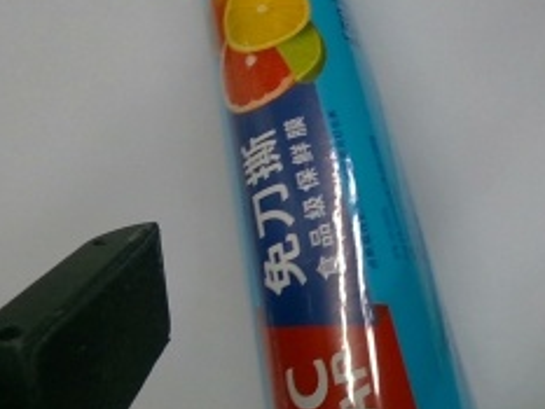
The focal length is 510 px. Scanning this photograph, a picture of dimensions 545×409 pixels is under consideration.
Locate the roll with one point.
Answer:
(330,239)

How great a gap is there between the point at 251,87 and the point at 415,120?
82mm

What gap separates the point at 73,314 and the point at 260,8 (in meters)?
0.13

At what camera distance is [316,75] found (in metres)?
0.15

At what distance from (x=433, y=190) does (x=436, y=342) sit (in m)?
0.08

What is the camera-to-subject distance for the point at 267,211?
0.14 metres

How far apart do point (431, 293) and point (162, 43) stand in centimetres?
17.8

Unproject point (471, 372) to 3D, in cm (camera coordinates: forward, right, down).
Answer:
(16.8, 6.9, 5.9)

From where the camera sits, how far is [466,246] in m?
0.18

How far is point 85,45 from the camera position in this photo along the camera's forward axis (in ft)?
0.83

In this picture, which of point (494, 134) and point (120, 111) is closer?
point (494, 134)

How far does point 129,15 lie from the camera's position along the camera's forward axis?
0.26 m

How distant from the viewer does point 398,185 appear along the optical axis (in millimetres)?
148

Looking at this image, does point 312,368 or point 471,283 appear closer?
point 312,368

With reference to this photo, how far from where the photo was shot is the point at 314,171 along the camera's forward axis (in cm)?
14.2

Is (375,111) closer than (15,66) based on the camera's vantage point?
Yes

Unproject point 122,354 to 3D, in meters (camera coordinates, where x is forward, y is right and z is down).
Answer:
(0.081, -0.023, 0.023)

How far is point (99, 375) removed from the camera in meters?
0.07
